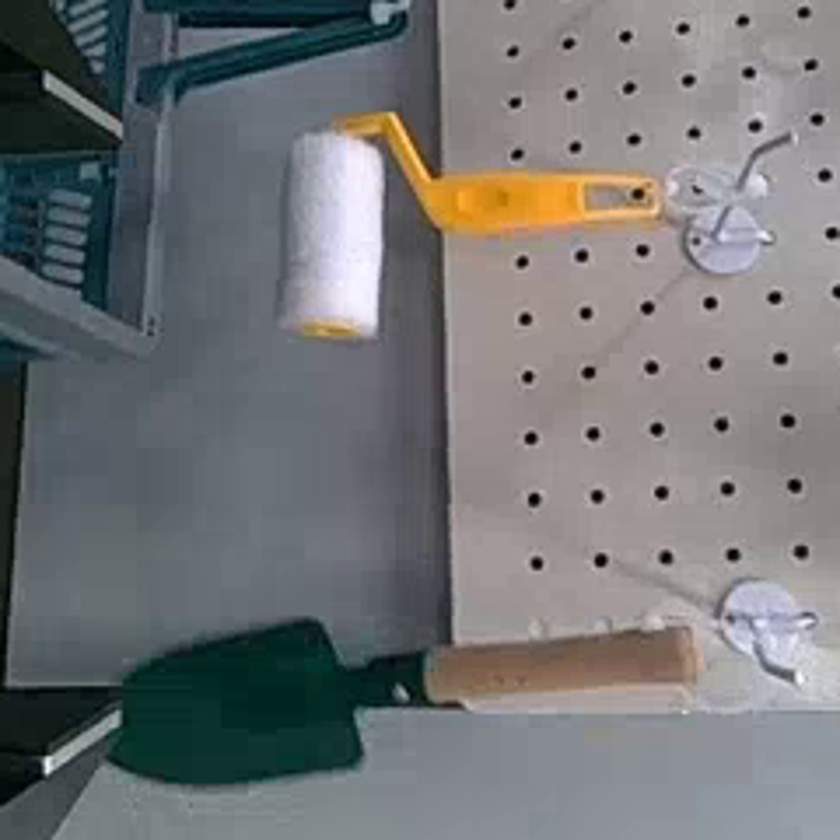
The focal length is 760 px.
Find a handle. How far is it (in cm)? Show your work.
Position in the image: (617, 659)
Endpoints: (424, 675), (693, 655)
Apparent size = sqrt((693 - 424)^2 + (675 - 655)^2) = 270 px
Actual size ≈ 8.9 cm
Distance from the camera = focal length * actual size / apparent size = 760 * 8.9 / 270 = 25.1 cm
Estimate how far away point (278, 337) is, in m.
0.415
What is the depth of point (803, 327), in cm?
34.5
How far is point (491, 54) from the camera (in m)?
0.393
